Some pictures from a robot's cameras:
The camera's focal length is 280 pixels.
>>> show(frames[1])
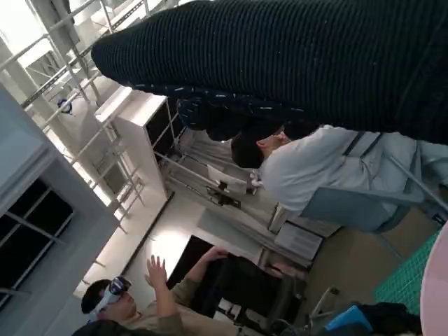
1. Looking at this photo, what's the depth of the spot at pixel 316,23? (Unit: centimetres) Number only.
6.3
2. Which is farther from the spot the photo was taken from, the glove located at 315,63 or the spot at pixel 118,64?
spot at pixel 118,64
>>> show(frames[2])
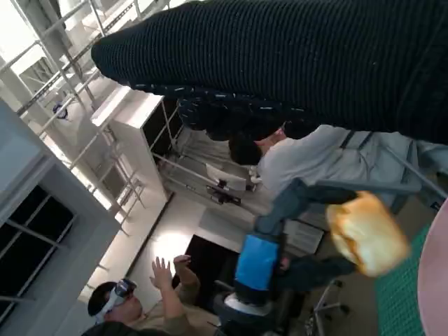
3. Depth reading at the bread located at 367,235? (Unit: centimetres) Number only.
24.1
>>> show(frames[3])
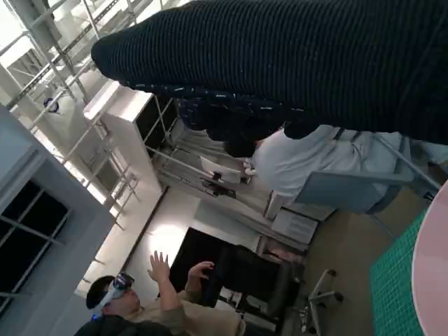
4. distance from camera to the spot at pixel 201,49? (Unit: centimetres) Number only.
7.4
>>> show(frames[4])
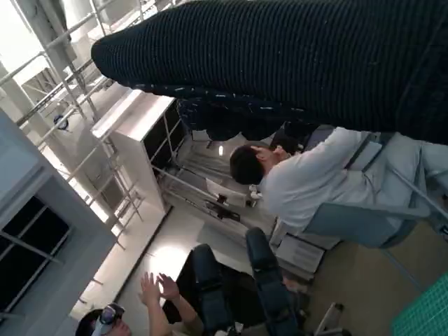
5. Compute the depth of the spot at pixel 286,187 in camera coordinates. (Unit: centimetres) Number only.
125.3
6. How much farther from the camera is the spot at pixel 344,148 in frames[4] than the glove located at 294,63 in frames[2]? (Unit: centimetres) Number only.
108.0
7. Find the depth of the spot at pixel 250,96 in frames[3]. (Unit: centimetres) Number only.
7.5
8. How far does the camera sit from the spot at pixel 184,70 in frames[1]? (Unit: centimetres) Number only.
7.7
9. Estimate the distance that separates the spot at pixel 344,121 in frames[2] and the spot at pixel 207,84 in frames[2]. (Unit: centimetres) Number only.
4.6
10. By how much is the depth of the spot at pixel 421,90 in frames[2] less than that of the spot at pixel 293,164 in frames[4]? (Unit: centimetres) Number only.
115.9
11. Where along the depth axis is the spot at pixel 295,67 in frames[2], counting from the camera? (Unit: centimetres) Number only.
8.5
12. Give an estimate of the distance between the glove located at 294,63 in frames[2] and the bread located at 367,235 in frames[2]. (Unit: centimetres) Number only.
20.8
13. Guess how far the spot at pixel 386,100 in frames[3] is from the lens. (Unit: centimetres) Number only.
6.4
